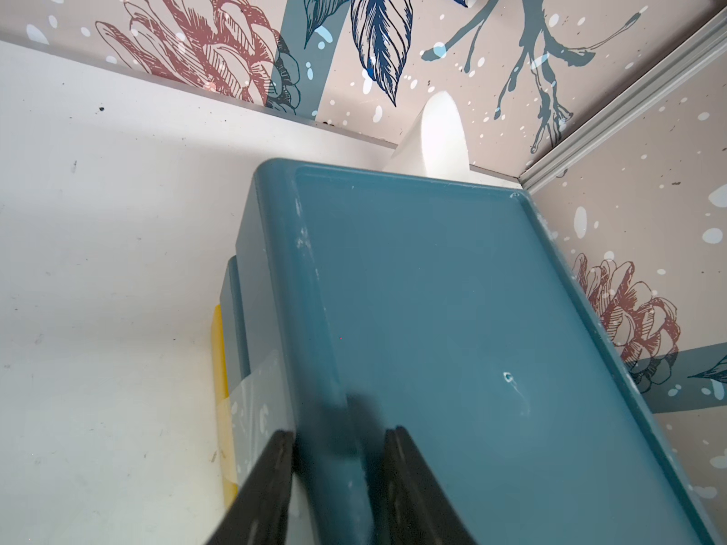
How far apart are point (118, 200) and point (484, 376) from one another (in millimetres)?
370

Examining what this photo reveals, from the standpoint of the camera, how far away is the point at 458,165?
39.4 centimetres

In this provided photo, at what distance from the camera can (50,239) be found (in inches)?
10.17

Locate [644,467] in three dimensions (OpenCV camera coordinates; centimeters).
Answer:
(13.6, 8.9, 16.2)

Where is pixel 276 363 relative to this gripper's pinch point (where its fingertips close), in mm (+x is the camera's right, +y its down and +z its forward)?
(-22, -20, 6)

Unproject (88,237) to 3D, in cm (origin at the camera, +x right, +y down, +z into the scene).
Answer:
(-26.5, -3.2, 27.4)

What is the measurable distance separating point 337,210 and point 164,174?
0.310 meters

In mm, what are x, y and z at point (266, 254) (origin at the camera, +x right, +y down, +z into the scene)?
(-36, -7, 111)

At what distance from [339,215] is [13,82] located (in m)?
0.438

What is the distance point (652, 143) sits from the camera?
63.7 centimetres

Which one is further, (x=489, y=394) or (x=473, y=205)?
(x=473, y=205)

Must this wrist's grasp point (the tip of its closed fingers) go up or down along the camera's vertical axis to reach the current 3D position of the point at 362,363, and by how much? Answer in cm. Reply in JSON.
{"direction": "up", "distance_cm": 1.8}

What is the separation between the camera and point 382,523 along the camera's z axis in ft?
0.275

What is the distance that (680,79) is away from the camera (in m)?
0.602

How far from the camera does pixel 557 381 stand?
163 millimetres

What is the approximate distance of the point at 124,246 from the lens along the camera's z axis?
0.286m

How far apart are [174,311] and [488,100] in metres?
0.657

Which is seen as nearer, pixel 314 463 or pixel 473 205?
pixel 314 463

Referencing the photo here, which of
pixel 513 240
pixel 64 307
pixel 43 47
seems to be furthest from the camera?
pixel 43 47

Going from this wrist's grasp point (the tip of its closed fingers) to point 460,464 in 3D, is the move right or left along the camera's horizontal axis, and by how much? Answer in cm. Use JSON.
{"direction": "right", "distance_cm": 4.2}

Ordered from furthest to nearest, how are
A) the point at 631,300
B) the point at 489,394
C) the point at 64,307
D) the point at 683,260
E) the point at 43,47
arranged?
1. the point at 631,300
2. the point at 683,260
3. the point at 43,47
4. the point at 64,307
5. the point at 489,394

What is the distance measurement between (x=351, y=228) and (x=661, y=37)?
2.654 feet

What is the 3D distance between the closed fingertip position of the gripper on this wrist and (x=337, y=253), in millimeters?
66

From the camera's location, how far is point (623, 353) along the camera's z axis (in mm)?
670

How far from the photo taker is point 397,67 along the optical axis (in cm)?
51.8

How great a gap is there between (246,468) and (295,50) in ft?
1.669

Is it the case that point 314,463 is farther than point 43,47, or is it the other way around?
point 43,47
